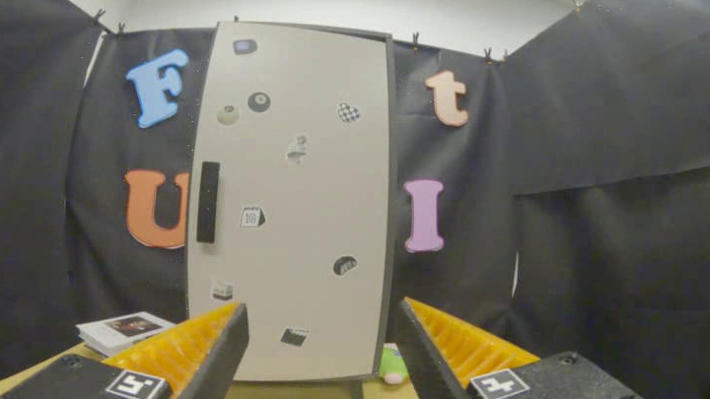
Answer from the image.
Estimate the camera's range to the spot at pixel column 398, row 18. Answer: About 140.0 centimeters.
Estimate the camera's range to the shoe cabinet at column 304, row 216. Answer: About 50.8 centimeters.
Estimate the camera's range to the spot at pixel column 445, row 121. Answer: About 116.4 centimeters.
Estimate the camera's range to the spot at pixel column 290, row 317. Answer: About 48.9 centimeters.
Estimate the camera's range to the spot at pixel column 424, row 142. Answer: About 115.8 centimeters.
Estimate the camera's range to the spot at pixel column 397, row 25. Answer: About 139.2 centimeters.
